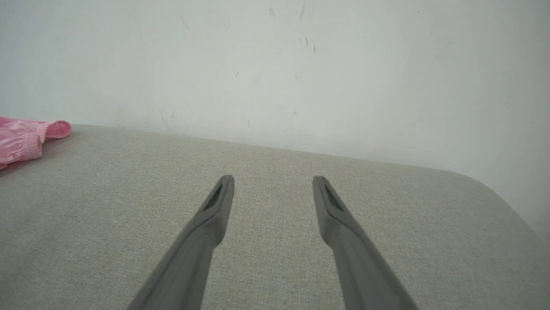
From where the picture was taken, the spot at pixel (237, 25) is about 45.7 cm away.
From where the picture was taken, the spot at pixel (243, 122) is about 60.1 cm away.
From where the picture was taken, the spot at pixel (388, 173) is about 41.6 cm away.
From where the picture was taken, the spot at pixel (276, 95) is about 53.7 cm away.
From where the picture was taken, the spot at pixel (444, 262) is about 25.2 cm away.
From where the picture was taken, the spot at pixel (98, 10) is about 49.3 cm away.
